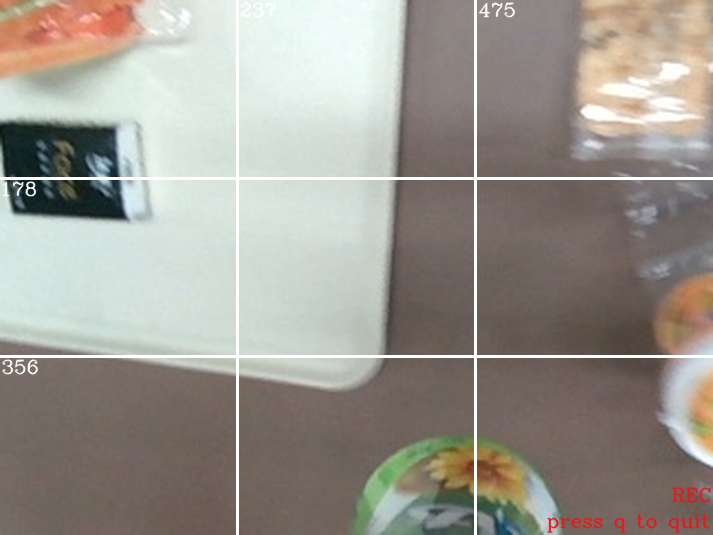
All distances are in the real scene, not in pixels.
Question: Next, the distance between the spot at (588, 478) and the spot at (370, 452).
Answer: About 13.8cm.

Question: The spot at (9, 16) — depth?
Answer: The camera is 44.4cm from the spot at (9, 16).

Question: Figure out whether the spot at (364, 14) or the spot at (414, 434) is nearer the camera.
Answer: The spot at (364, 14) is nearer.

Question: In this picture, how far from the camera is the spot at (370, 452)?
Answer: Close to 54.0cm.

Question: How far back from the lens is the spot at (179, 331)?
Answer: The spot at (179, 331) sits about 54.7cm away.

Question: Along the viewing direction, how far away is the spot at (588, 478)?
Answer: That's 50.5cm.

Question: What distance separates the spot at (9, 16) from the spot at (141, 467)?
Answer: About 29.6cm, straight-line.

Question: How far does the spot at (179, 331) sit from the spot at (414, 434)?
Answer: Close to 15.9cm.

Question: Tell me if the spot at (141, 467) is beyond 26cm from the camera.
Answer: yes

